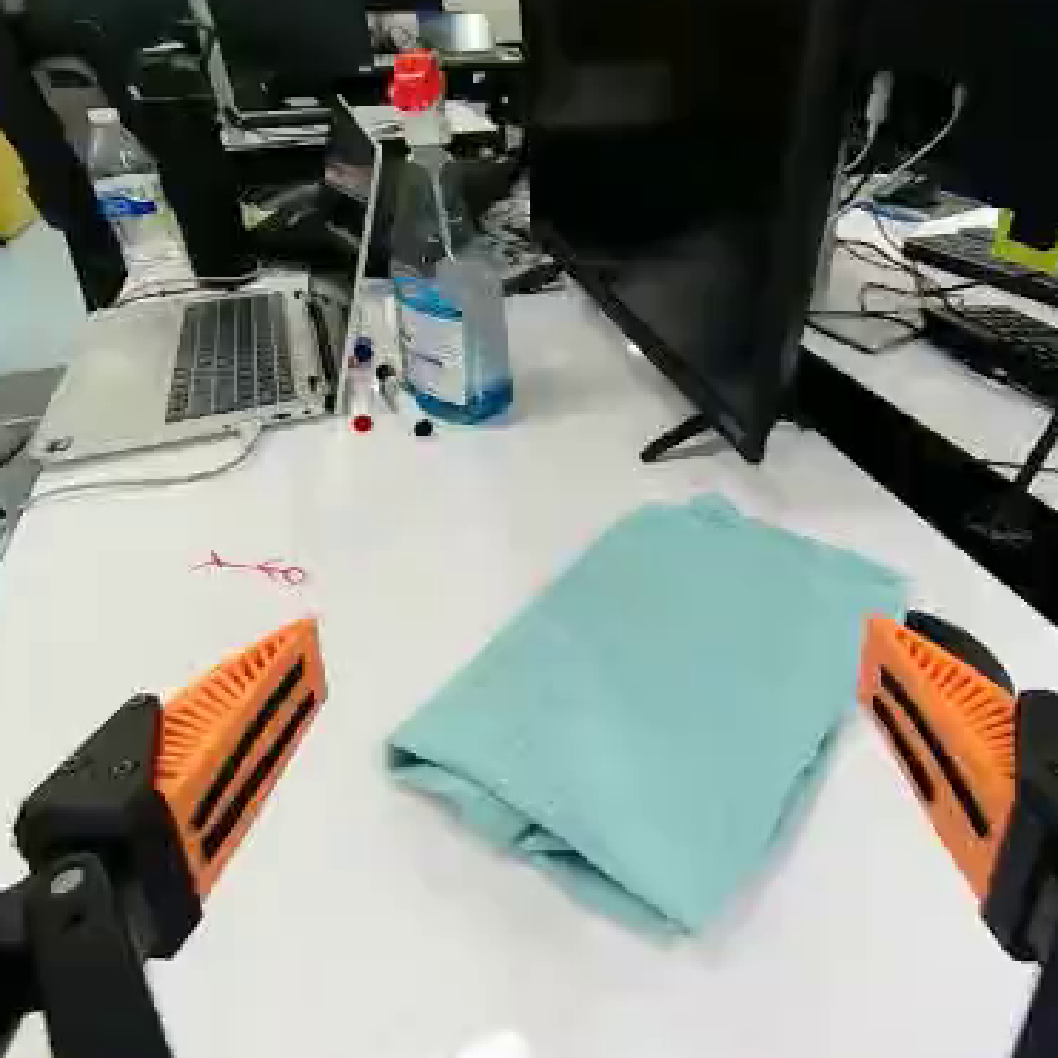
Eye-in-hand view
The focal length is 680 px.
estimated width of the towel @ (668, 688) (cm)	17.5
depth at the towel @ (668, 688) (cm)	34.4
